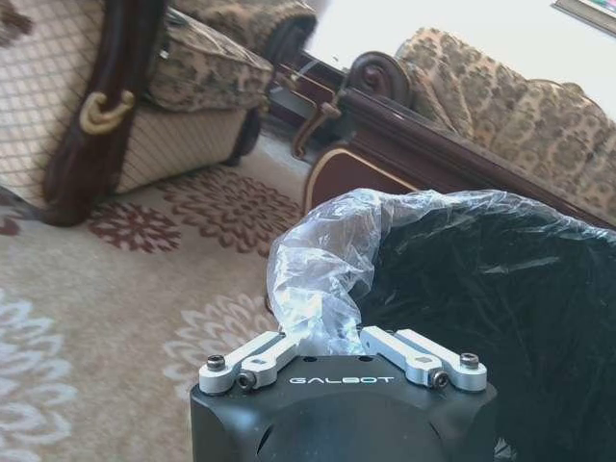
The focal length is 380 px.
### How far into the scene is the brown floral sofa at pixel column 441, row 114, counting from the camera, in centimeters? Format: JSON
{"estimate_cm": 182.1}

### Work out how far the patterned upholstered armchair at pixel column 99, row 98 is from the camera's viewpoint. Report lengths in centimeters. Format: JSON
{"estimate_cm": 69.1}

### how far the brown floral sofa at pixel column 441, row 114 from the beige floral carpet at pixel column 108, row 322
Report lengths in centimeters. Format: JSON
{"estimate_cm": 169.8}

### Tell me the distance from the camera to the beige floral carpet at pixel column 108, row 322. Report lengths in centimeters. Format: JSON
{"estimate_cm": 65.4}

